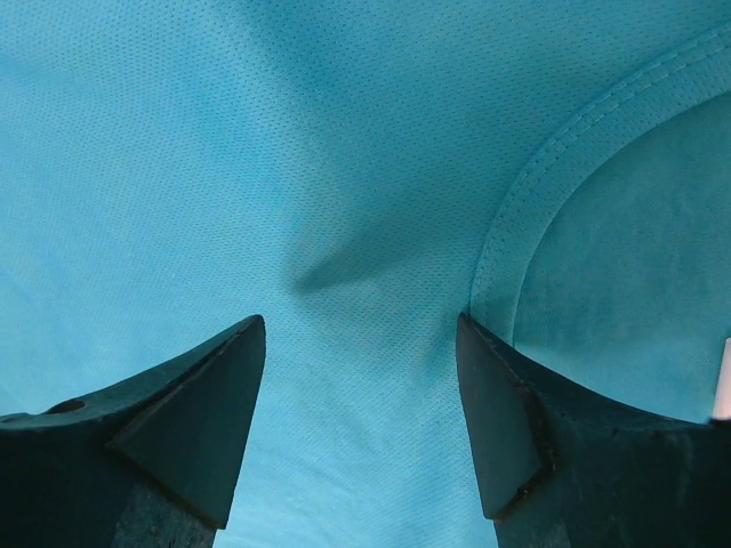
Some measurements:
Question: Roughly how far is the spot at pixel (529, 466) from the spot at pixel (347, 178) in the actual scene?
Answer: about 9.2 centimetres

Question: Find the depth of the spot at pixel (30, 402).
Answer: about 24.8 centimetres

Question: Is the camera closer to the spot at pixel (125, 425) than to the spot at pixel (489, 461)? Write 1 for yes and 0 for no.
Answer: 1

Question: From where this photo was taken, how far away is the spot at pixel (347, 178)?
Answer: about 13.5 centimetres

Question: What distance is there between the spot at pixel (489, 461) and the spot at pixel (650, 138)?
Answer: about 8.7 centimetres

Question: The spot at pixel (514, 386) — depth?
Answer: about 8.7 centimetres

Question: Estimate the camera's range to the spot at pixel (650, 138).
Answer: about 10.9 centimetres

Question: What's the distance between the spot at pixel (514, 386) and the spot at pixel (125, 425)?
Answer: about 6.8 centimetres

